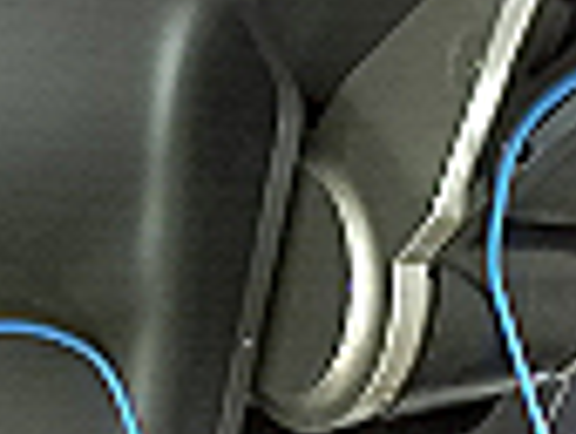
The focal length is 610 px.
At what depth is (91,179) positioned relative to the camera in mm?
241

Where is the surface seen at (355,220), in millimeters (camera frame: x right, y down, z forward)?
(25, 1, 221)

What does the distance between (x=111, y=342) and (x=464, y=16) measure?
183 millimetres

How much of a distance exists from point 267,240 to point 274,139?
0.040 meters

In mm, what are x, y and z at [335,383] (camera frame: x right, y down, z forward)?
(18, 62, 224)

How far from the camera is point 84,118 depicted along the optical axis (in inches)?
9.34

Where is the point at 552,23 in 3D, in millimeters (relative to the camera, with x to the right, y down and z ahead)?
(90, -66, 204)

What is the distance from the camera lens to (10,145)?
224mm

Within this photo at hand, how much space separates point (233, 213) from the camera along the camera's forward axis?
247 millimetres

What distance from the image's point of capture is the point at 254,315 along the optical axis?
0.248m

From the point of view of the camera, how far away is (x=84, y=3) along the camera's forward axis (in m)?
0.234

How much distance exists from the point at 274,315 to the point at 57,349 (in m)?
0.085

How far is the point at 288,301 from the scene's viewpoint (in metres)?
0.248

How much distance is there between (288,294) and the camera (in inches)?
9.77

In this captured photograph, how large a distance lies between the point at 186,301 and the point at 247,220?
0.148ft

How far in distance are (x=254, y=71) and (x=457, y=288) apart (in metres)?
0.115

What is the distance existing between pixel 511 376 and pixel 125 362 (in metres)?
0.170

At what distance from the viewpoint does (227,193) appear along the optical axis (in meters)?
0.249
